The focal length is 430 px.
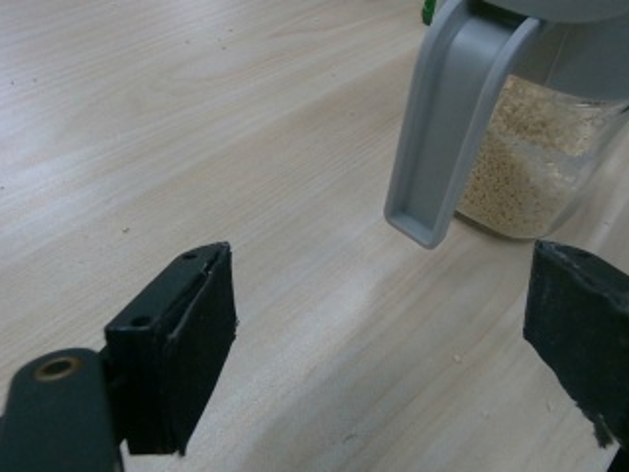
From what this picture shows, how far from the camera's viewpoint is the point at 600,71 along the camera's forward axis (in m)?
0.107

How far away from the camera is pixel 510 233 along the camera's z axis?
0.164 meters

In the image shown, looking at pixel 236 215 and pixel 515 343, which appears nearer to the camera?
pixel 515 343

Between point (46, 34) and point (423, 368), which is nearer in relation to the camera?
point (423, 368)

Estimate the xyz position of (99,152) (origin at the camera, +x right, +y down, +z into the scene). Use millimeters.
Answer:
(-101, -39, 208)

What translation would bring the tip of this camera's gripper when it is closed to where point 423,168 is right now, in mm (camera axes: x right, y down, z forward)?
(15, -28, 16)

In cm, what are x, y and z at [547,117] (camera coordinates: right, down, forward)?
(7.2, -3.7, 12.6)

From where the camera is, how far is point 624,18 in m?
0.097

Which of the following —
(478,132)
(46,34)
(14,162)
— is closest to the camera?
(478,132)

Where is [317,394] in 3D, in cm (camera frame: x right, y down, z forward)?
(0.1, 5.0, 13.5)

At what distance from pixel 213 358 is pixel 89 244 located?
0.113 metres

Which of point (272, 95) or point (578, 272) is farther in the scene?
point (272, 95)

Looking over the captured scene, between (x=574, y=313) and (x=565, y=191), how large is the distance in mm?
85

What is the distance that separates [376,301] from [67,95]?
7.89 inches

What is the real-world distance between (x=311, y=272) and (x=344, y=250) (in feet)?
0.054

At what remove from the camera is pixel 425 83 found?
0.359 ft

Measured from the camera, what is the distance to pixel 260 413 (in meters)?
0.132

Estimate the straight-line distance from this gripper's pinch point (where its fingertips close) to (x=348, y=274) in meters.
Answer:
0.051

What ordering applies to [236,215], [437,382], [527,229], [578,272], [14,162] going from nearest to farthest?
[578,272] → [437,382] → [527,229] → [236,215] → [14,162]

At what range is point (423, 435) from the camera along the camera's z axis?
0.414 ft

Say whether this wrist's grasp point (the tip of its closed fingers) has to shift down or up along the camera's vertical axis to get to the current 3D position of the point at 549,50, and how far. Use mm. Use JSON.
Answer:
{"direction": "up", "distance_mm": 57}

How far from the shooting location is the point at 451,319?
0.150m

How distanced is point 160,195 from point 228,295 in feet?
0.362

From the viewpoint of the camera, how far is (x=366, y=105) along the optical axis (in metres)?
0.230

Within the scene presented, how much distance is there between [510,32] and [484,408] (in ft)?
0.356

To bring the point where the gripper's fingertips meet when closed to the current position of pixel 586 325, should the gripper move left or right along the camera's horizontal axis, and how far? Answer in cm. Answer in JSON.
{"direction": "right", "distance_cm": 3.1}

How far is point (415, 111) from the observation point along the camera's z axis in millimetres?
116
